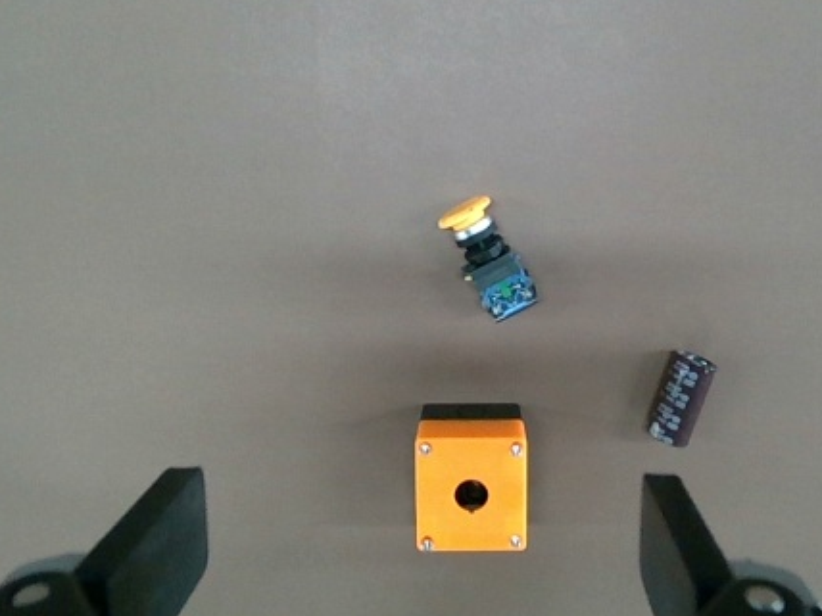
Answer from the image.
When the orange-yellow capped button near x=490, y=258 is pulled away from the black cylinder near x=680, y=396, which side of the orange-yellow capped button near x=490, y=258 goes first, right or left?
Left.
Reading across the image the way English is read, which one comes earlier, the black cylinder near x=680, y=396 or the orange-yellow capped button near x=490, y=258?
The orange-yellow capped button.
